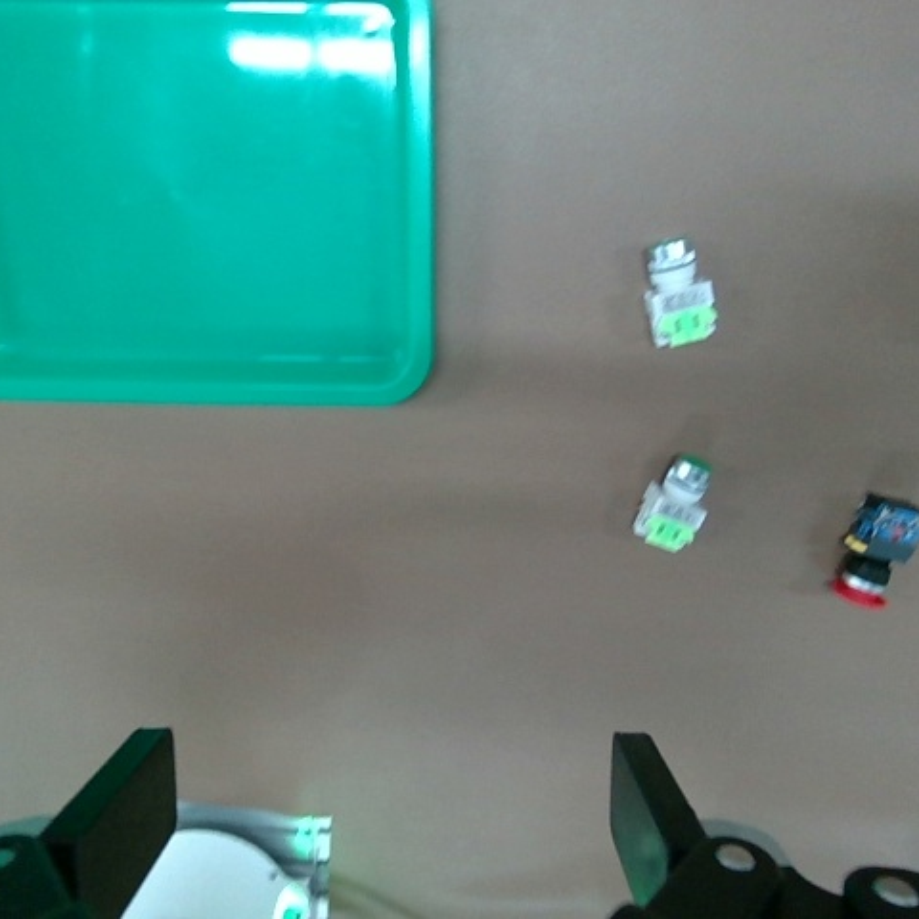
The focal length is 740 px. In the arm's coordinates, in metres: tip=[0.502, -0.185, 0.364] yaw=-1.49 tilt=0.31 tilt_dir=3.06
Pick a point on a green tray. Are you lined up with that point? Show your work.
Green tray: at (165, 200)
Going straight down, the gripper lands at: (453, 353)
Offset right in the image ≈ -0.185 m
Offset up in the image ≈ 0.101 m
Image right, in the arm's axes = (cos(yaw), sin(yaw)) = (cos(-1.49), sin(-1.49)) = (0.081, -0.997)
Image up, in the arm's axes = (-sin(yaw), cos(yaw)) = (0.997, 0.081)
Move = offset right × image right + offset up × image up = -0.185 × (0.081, -0.997) + 0.101 × (0.997, 0.081) = (0.086, 0.193) m
Goal = tip + move = (0.502, -0.185) + (0.086, 0.193) = (0.588, 0.008) m
Distance to move = √(0.086² + 0.193²) = 0.211 m
Lined up (within 0.02 m)? 0.211 ≥ 0.02, so no
